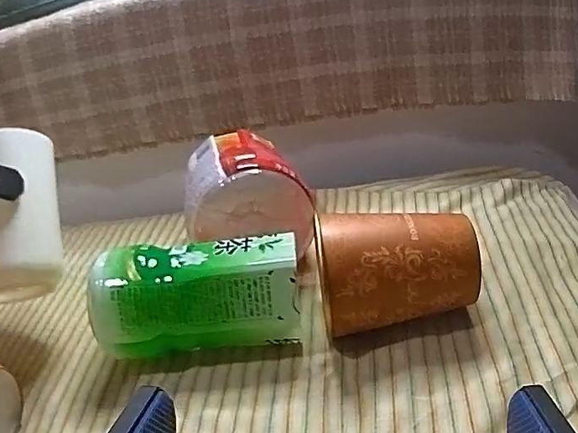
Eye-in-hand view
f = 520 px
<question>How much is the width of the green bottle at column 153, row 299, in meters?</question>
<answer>around 0.06 meters</answer>
